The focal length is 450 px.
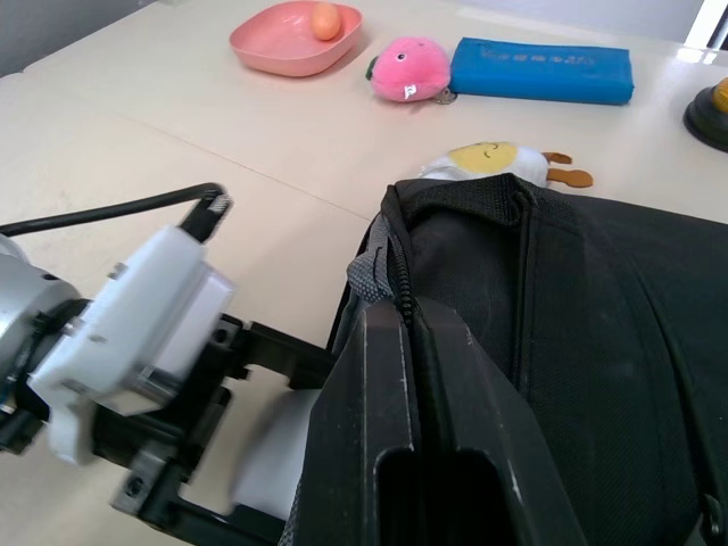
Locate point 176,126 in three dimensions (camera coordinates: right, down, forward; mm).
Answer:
(-191, -149, 464)

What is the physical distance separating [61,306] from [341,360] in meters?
0.141

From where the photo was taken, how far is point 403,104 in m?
0.468

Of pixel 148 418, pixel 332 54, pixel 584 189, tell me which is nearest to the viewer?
pixel 148 418

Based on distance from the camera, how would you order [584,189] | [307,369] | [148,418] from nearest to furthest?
[148,418] → [307,369] → [584,189]

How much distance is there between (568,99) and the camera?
1.499ft

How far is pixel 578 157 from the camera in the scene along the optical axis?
1.304 ft

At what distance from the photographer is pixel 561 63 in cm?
45.9

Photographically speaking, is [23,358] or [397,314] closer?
[397,314]

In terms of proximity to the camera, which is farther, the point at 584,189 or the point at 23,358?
the point at 584,189

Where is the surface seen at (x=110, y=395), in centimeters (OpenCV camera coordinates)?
(-6.6, 3.3, 11.8)

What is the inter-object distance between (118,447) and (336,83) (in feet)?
1.443

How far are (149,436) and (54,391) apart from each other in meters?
0.041

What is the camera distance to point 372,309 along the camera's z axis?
88 millimetres

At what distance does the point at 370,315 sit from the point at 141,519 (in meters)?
0.124

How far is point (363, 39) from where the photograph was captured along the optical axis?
1.862 feet

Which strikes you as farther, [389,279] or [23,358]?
[23,358]

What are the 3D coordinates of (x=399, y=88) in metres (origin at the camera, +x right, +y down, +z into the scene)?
(0.038, -0.184, 0.453)

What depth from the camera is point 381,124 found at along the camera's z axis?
1.454 ft

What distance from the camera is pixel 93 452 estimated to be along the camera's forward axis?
16.2cm

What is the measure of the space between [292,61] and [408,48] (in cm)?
12.9

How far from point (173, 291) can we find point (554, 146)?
0.384m

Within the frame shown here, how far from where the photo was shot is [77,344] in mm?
110
